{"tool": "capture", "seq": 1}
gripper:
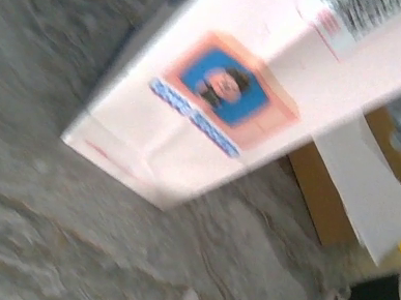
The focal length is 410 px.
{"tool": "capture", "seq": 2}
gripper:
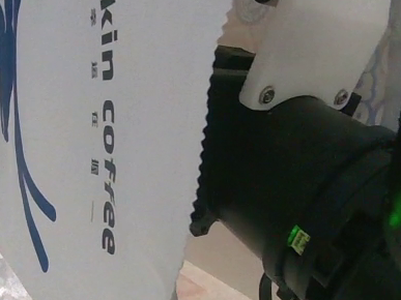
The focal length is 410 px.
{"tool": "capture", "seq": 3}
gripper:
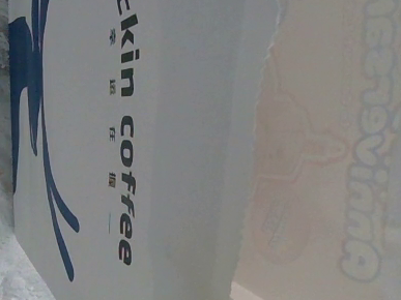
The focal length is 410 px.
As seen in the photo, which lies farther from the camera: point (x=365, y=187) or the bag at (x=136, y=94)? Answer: Point (x=365, y=187) is further away.
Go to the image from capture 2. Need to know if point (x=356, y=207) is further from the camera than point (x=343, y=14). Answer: no
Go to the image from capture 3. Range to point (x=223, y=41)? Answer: It's about 9.3 centimeters away.
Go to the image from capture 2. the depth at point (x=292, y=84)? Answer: The depth is 14.2 centimeters.
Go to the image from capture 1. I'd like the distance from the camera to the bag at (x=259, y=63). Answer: I'd estimate 24.8 centimeters.
